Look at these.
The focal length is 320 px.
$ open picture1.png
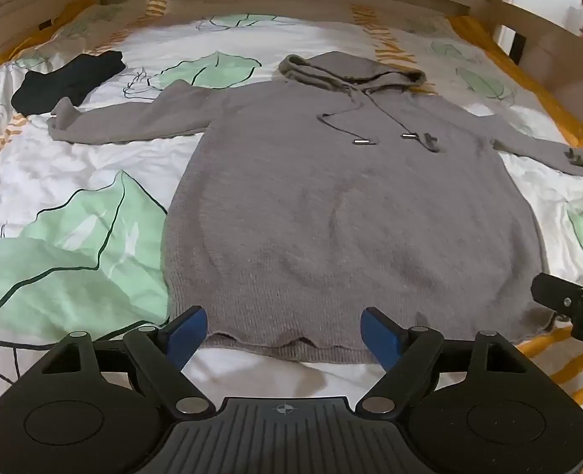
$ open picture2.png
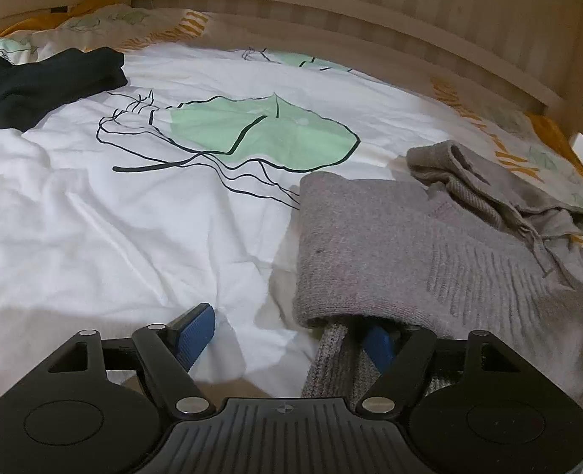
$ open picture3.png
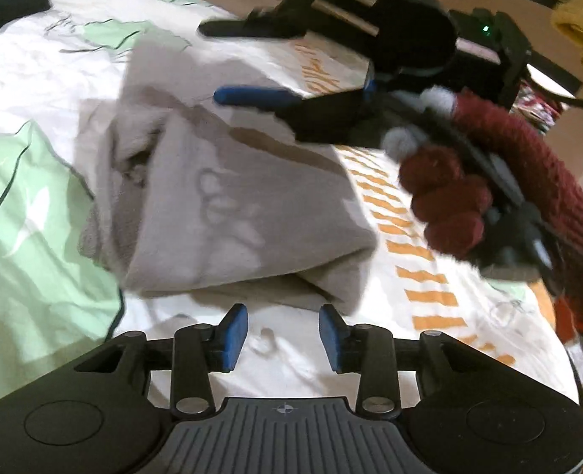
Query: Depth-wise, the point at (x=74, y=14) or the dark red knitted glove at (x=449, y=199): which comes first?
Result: Of the point at (x=74, y=14) and the dark red knitted glove at (x=449, y=199), the shallower in depth is the dark red knitted glove at (x=449, y=199).
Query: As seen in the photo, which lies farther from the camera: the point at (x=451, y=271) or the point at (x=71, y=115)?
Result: Between the point at (x=451, y=271) and the point at (x=71, y=115), the more distant from the lens is the point at (x=451, y=271).
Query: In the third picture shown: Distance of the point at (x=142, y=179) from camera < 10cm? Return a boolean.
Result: false
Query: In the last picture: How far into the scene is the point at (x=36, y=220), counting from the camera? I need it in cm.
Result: The distance between the lens and the point at (x=36, y=220) is 15.4cm.
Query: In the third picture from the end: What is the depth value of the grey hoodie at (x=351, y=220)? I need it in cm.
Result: As far as I can tell, the grey hoodie at (x=351, y=220) is 30.7cm from the camera.
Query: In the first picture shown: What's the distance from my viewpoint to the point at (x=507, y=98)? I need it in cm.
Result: Looking through the camera, the point at (x=507, y=98) is about 57.9cm away.
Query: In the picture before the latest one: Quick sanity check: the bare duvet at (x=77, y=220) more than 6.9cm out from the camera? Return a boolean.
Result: true
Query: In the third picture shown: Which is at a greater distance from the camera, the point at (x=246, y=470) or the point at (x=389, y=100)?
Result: Of the point at (x=246, y=470) and the point at (x=389, y=100), the more distant from the viewpoint is the point at (x=389, y=100).
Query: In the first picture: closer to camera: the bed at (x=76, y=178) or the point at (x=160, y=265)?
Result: Of the point at (x=160, y=265) and the bed at (x=76, y=178), the one nearer the lens is the point at (x=160, y=265).
